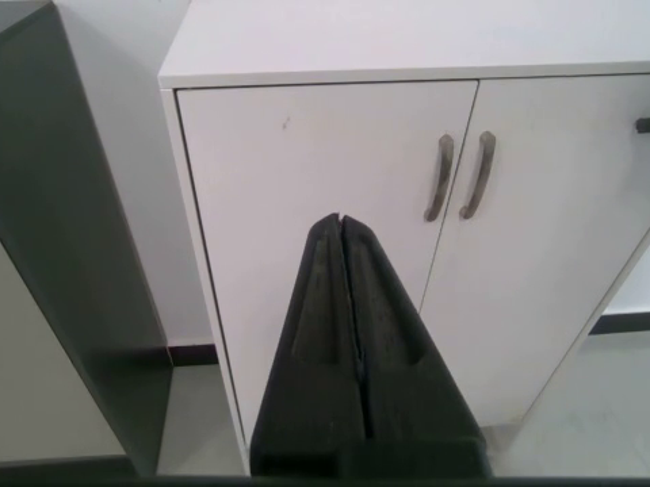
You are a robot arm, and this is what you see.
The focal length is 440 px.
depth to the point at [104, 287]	0.632 m.
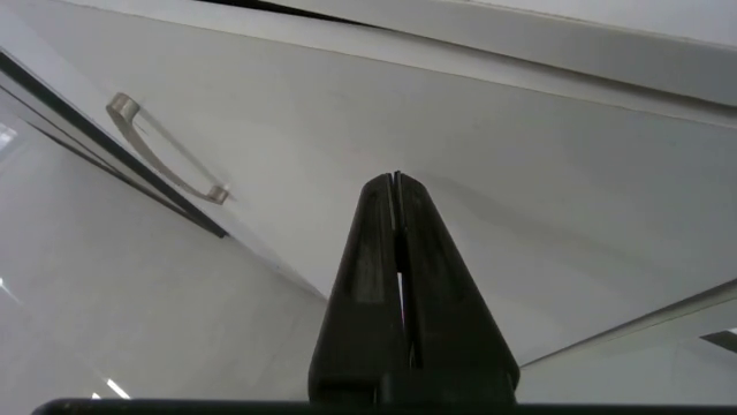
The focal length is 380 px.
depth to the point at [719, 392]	0.630 m.
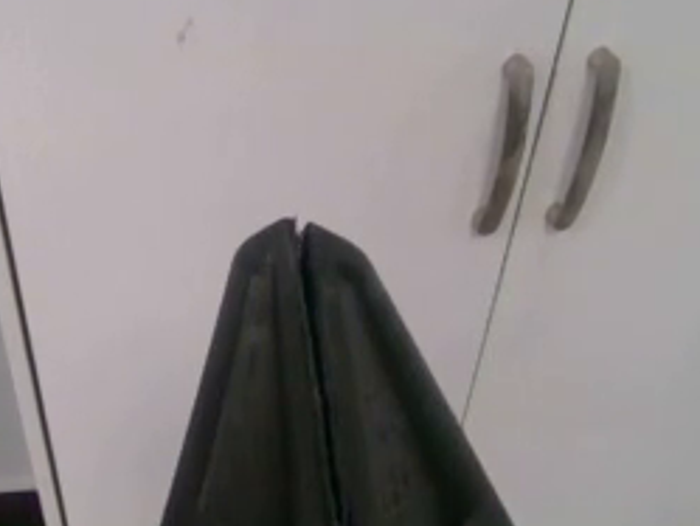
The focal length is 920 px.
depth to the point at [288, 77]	0.386 m.
